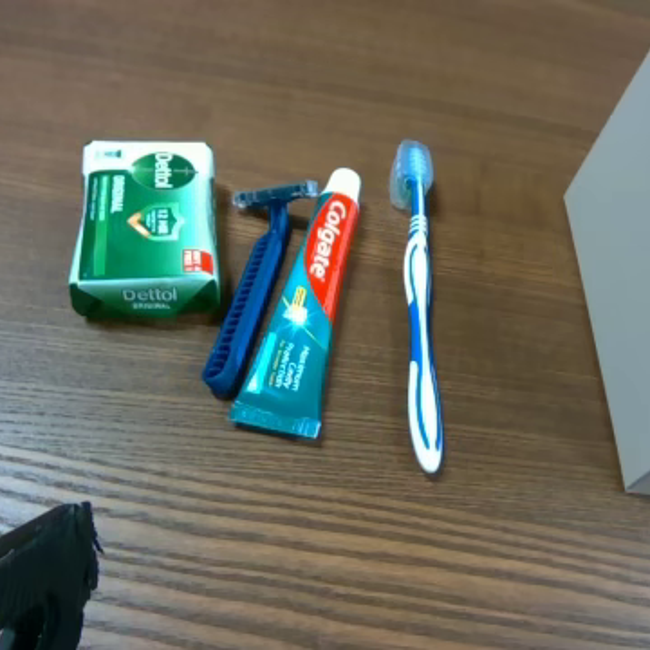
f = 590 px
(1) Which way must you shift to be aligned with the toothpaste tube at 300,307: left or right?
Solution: left
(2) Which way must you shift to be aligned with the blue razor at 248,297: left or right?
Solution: left
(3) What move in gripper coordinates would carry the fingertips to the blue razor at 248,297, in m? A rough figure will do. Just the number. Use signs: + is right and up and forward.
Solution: -0.06, -0.03, 0.16
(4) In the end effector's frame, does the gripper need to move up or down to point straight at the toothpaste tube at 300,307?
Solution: down
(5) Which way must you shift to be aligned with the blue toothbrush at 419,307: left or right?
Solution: right
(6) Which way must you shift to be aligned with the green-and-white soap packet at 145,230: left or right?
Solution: left
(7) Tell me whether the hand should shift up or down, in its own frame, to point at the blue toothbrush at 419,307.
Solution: down
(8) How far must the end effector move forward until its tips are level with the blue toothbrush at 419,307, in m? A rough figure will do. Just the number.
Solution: 0.17
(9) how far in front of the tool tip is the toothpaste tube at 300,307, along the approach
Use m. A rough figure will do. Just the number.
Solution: 0.16
